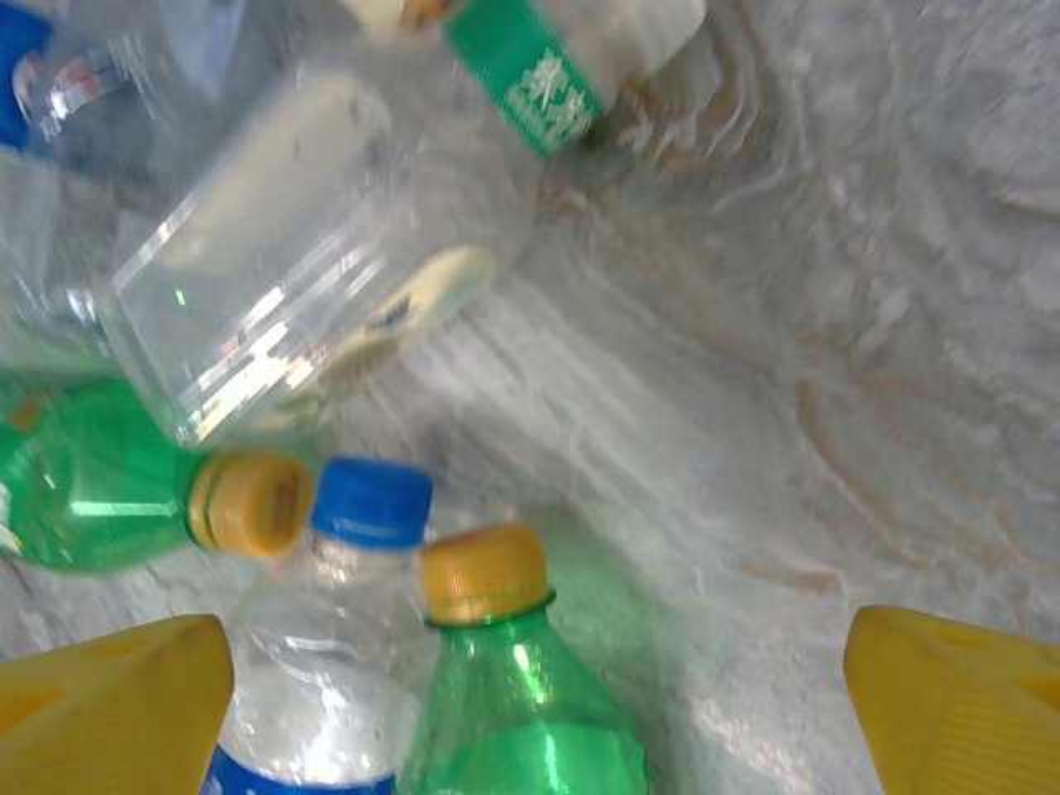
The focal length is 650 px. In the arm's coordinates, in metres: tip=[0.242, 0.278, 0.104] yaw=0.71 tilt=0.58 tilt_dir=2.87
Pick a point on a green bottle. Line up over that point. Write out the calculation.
Green bottle: pixel (505, 746)
Spot straight below the gripper: (647, 535)
Error right in the picture ≈ -0.025 m
Error up in the picture ≈ -0.040 m
Picture right, in the arm's axes = (cos(yaw), sin(yaw)) = (cos(0.71), sin(0.71)) = (0.758, 0.652)
Picture up, in the arm's axes = (-sin(yaw), cos(yaw)) = (-0.652, 0.758)
Move = error right × picture right + error up × picture up = -0.025 × (0.758, 0.652) + (-0.040) × (-0.652, 0.758) = (0.007, -0.047) m
New position = tip + move = (0.242, 0.278) + (0.007, -0.047) = (0.249, 0.231) m
Length of the move = √(0.007² + (-0.047)²) = 0.048 m
Lined up to begin with (within 0.02 m)? 0.048 ≥ 0.02, so no
